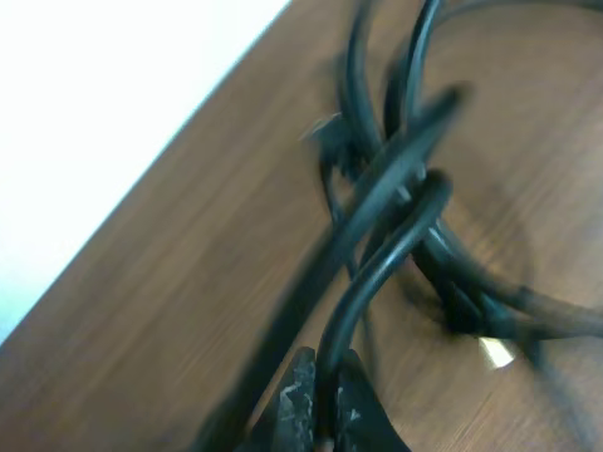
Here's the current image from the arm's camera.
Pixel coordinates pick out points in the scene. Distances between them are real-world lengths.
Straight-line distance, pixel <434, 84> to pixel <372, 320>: 28.1 cm.
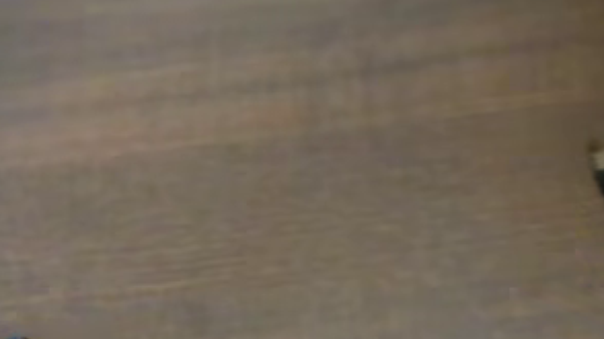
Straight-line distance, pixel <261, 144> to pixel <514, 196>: 17.8 cm.
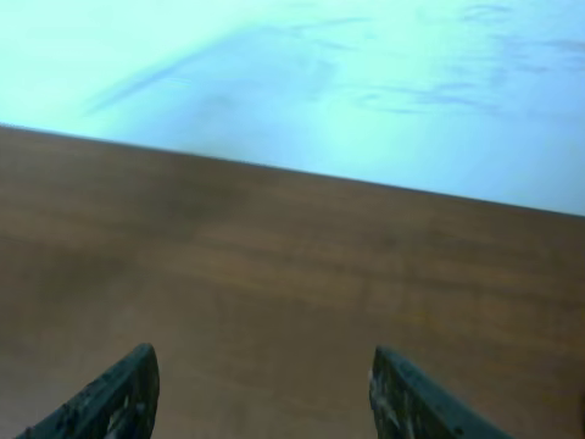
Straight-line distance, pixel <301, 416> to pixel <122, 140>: 38.3 cm.
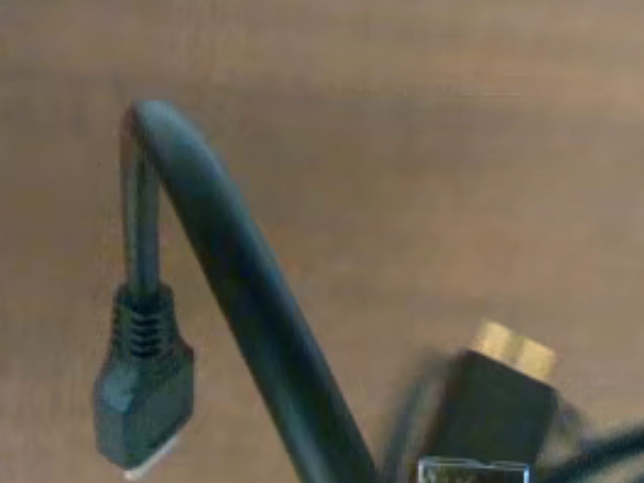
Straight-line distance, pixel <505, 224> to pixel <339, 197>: 8.6 cm.
